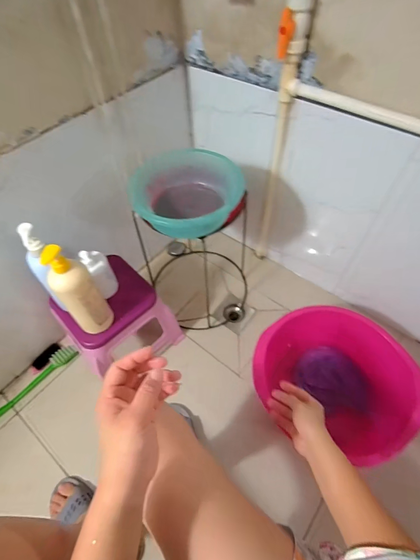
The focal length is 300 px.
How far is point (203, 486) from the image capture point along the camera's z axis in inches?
15.10

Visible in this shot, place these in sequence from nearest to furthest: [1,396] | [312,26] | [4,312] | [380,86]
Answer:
[312,26] → [380,86] → [4,312] → [1,396]

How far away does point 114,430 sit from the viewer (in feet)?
0.950

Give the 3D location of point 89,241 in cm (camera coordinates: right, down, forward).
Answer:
(-39.4, -12.7, 98.4)

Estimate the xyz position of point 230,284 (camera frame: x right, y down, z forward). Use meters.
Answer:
(0.082, 0.016, 1.188)

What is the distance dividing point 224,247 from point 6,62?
0.931 meters

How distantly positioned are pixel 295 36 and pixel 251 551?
0.891 metres

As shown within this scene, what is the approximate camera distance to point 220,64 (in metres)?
0.834

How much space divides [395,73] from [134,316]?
85.7 cm

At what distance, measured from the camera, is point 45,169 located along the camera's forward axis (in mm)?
763

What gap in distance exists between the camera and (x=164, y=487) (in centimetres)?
36.8

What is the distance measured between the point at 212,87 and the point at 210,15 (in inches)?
6.72

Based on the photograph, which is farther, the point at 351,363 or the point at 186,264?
the point at 186,264

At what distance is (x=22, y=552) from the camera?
389 mm

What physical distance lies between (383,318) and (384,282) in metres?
0.140

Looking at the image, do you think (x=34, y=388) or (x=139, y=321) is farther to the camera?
(x=34, y=388)

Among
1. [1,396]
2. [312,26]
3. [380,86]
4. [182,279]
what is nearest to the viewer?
[312,26]

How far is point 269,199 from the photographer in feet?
3.437

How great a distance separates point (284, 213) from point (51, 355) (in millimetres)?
910

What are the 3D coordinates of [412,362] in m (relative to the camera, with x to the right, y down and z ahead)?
(0.525, 0.214, 0.781)

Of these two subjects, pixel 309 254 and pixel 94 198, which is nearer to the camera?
pixel 94 198

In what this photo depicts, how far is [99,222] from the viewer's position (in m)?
0.985

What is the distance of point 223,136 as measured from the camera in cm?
103.8
